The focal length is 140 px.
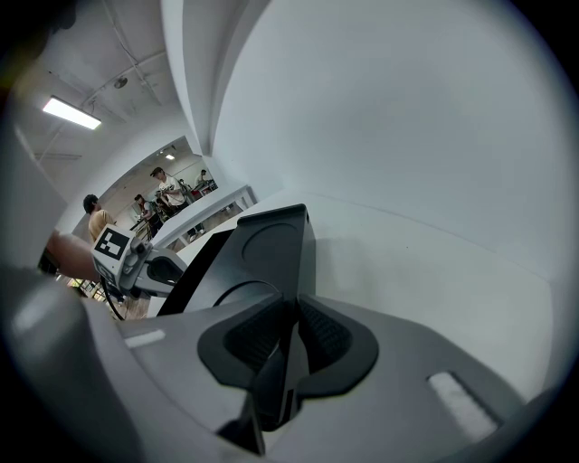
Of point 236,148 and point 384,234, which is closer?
point 384,234

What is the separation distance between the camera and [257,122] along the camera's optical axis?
1.450 feet

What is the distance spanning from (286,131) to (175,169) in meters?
5.561

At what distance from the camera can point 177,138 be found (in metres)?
2.184

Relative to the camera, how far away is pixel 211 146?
1.684m

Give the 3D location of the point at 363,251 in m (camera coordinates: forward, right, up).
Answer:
(0.200, 0.115, -0.036)

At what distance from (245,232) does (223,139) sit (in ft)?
3.866

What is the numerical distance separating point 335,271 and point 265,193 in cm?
76.1

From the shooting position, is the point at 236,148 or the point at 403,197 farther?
the point at 236,148

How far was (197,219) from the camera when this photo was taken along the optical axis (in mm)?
844

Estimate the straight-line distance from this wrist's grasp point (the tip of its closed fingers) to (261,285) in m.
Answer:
0.036

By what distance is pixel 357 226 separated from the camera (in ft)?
0.817

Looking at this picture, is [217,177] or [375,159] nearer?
[375,159]

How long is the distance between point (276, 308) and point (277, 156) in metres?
0.518

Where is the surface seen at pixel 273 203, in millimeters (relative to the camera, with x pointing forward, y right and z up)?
(483, -60, 91)

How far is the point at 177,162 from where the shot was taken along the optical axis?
3.693 m

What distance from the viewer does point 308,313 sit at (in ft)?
0.300

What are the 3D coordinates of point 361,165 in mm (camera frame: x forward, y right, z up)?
(242, 143, 129)

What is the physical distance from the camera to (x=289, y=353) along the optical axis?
8.7 centimetres

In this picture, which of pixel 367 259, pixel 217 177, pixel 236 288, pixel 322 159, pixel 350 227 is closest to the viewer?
pixel 236 288

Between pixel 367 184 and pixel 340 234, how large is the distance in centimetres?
12.3

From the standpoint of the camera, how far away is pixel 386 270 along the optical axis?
0.524 feet

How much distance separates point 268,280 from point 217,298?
0.204ft

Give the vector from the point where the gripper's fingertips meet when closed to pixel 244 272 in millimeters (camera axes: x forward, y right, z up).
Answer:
(39, -44, 4)

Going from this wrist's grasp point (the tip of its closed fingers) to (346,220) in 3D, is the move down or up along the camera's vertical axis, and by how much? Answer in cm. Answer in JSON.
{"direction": "up", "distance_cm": 7.2}

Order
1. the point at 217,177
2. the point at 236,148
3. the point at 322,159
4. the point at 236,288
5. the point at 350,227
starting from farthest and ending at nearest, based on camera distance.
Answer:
the point at 217,177 → the point at 236,148 → the point at 322,159 → the point at 350,227 → the point at 236,288

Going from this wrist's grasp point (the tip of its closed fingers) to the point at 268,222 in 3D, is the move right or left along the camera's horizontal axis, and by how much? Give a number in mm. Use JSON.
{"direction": "left", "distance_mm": 29}
